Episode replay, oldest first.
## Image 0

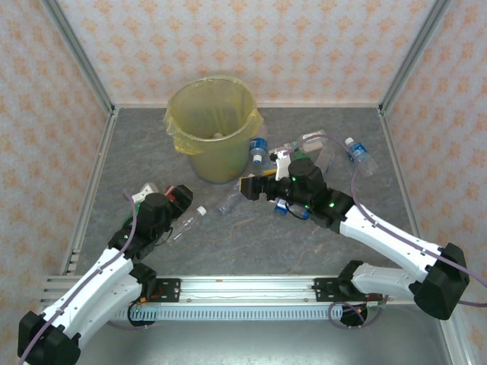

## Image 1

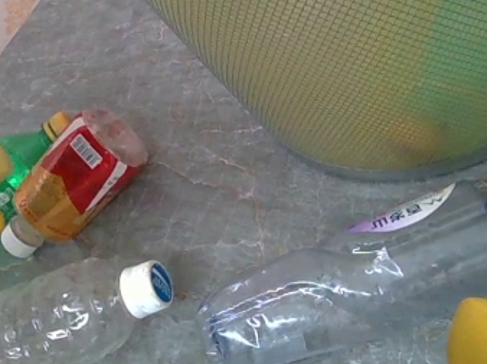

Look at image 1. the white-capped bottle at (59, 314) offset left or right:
Left by 7.7 cm.
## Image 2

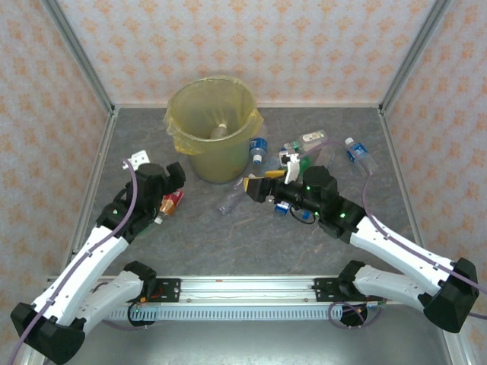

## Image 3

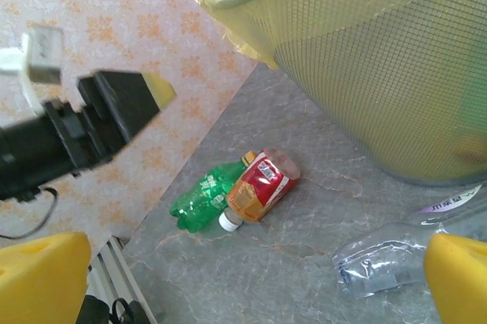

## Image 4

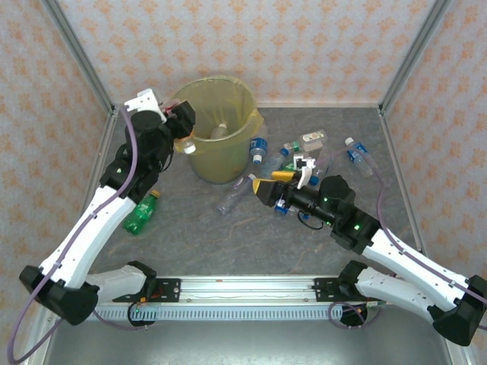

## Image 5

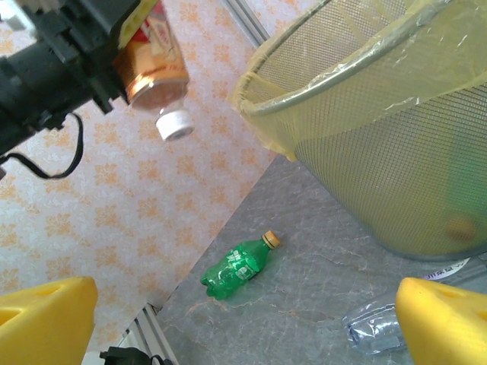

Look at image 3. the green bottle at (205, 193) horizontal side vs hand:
Left.
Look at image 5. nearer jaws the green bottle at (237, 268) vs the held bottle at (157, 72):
The held bottle.
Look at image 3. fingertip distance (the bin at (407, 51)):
17.1 cm.
